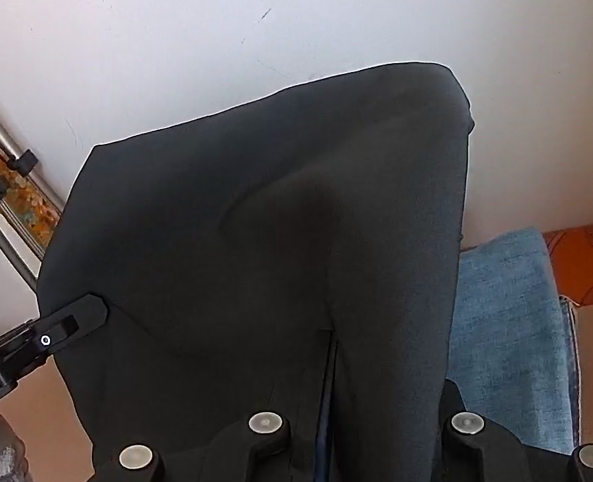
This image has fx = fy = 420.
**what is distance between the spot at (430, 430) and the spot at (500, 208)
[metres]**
Straight-line distance, the spot at (430, 430) to the spot at (500, 208): 0.286 metres.

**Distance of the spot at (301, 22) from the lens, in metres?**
The spot at (301, 22) sits 0.260 metres from the camera.

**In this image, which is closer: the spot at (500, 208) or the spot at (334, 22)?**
Looking at the spot at (500, 208) and the spot at (334, 22), the camera sits closer to the spot at (334, 22).

